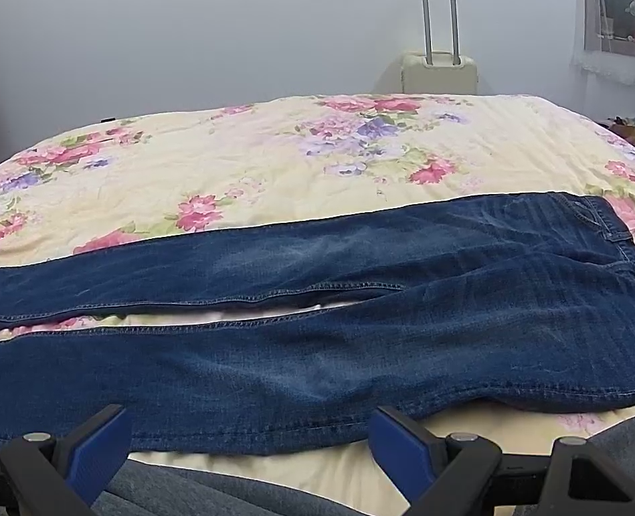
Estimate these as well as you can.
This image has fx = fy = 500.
Order the spot at pixel x=53, y=91 and the spot at pixel x=440, y=339 by distance to the camera: which is closest?
Looks like the spot at pixel x=440, y=339.

the depth at the spot at pixel x=11, y=289?
Close to 64.8 cm.

Next, the distance between the spot at pixel x=53, y=91 and the spot at pixel x=263, y=149.
It comes to 192.0 cm.

how far away is the spot at pixel x=199, y=156 from the camera in this shot
That's 105.1 cm.

Is it the spot at pixel x=106, y=141 or the spot at pixel x=263, y=149 that's closer to the camera?
The closer one is the spot at pixel x=263, y=149.

I want to know how far the spot at pixel x=543, y=313 is from the camera.
About 51.0 cm.

What is the Euclidean distance between the spot at pixel x=543, y=313 and the spot at pixel x=199, y=156?
Approximately 79.2 cm.

